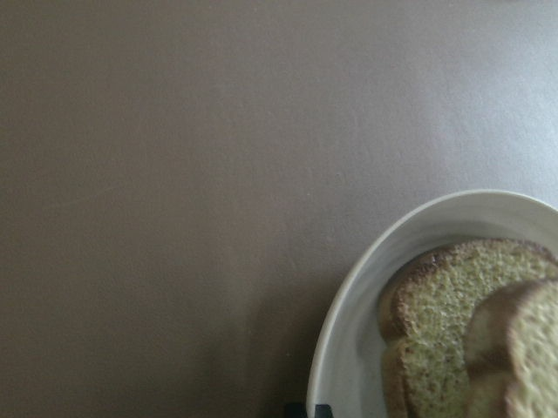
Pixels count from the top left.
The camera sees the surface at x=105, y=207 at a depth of 16.0 centimeters.
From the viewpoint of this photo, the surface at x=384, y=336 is 17.1 centimeters away.
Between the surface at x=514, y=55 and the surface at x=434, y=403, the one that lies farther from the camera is the surface at x=514, y=55.
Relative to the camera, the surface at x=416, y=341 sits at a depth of 15.6 centimeters.
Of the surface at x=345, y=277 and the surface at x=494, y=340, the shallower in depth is the surface at x=494, y=340.
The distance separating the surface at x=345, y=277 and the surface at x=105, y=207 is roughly 10.2 centimeters.
